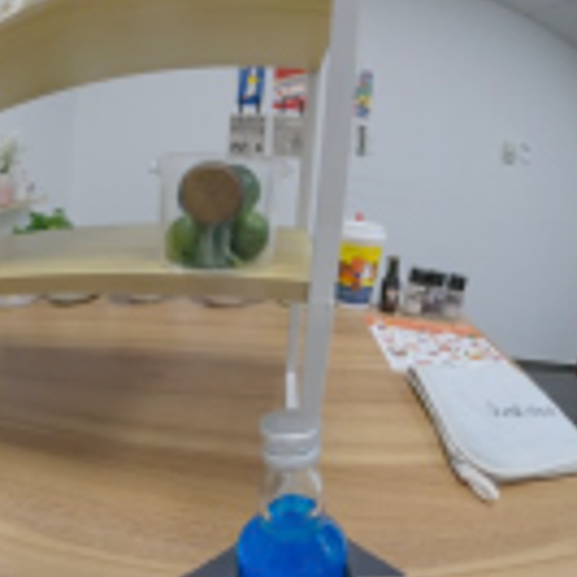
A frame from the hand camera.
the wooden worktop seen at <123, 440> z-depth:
27 centimetres.
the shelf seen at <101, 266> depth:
18 centimetres.
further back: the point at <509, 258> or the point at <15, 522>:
The point at <509, 258>.
